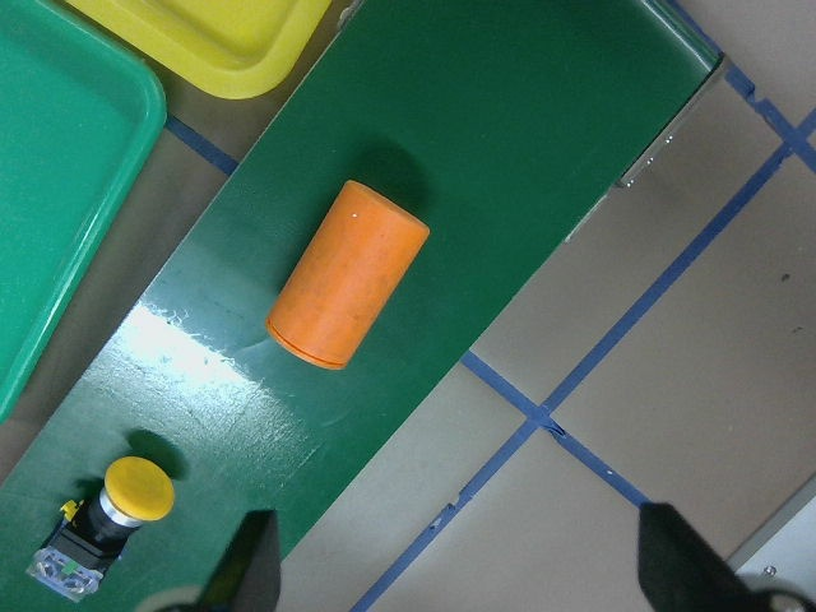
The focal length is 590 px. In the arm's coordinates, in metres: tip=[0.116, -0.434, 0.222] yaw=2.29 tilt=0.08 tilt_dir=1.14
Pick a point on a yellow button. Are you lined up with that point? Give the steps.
Yellow button: at (137, 485)
Where the gripper would land: (423, 360)
Offset right in the picture ≈ -0.154 m
Offset up in the picture ≈ -0.062 m
Picture right, in the arm's axes = (cos(yaw), sin(yaw)) = (cos(2.29), sin(2.29)) = (-0.659, 0.752)
Picture up, in the arm's axes = (-sin(yaw), cos(yaw)) = (-0.752, -0.659)
Move = offset right · picture right + offset up · picture up = -0.154 · (-0.659, 0.752) + (-0.062) · (-0.752, -0.659) = (0.148, -0.075) m
Target = tip + move = (0.116, -0.434) + (0.148, -0.075) = (0.264, -0.509) m
Length of the move = √(0.148² + (-0.075)²) = 0.166 m
Lined up (within 0.02 m)? 0.166 ≥ 0.02, so no
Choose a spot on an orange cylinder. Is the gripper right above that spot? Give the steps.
Orange cylinder: at (361, 251)
Where the gripper would land: (423, 360)
Offset right in the picture ≈ -0.030 m
Offset up in the picture ≈ 0.062 m
Picture right, in the arm's axes = (cos(yaw), sin(yaw)) = (cos(2.29), sin(2.29)) = (-0.659, 0.752)
Picture up, in the arm's axes = (-sin(yaw), cos(yaw)) = (-0.752, -0.659)
Move = offset right · picture right + offset up · picture up = -0.030 · (-0.659, 0.752) + 0.062 · (-0.752, -0.659) = (-0.027, -0.063) m
Target = tip + move = (0.116, -0.434) + (-0.027, -0.063) = (0.089, -0.497) m
Length of the move = √((-0.027)² + (-0.063)²) = 0.069 m
Lined up (within 0.02 m)? 0.069 ≥ 0.02, so no
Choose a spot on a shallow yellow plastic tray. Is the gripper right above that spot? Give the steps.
Shallow yellow plastic tray: at (233, 47)
Where the gripper would land: (423, 360)
Offset right in the picture ≈ -0.102 m
Offset up in the picture ≈ 0.172 m
Picture right, in the arm's axes = (cos(yaw), sin(yaw)) = (cos(2.29), sin(2.29)) = (-0.659, 0.752)
Picture up, in the arm's axes = (-sin(yaw), cos(yaw)) = (-0.752, -0.659)
Move = offset right · picture right + offset up · picture up = -0.102 · (-0.659, 0.752) + 0.172 · (-0.752, -0.659) = (-0.062, -0.190) m
Target = tip + move = (0.116, -0.434) + (-0.062, -0.190) = (0.054, -0.624) m
Length of the move = √((-0.062)² + (-0.190)²) = 0.200 m
Lined up (within 0.02 m)? 0.200 ≥ 0.02, so no
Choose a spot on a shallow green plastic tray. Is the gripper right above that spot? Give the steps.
Shallow green plastic tray: at (80, 102)
Where the gripper would land: (423, 360)
Offset right in the picture ≈ -0.191 m
Offset up in the picture ≈ 0.143 m
Picture right, in the arm's axes = (cos(yaw), sin(yaw)) = (cos(2.29), sin(2.29)) = (-0.659, 0.752)
Picture up, in the arm's axes = (-sin(yaw), cos(yaw)) = (-0.752, -0.659)
Move = offset right · picture right + offset up · picture up = -0.191 · (-0.659, 0.752) + 0.143 · (-0.752, -0.659) = (0.018, -0.238) m
Target = tip + move = (0.116, -0.434) + (0.018, -0.238) = (0.134, -0.672) m
Length of the move = √(0.018² + (-0.238)²) = 0.239 m
Lined up (within 0.02 m)? 0.239 ≥ 0.02, so no
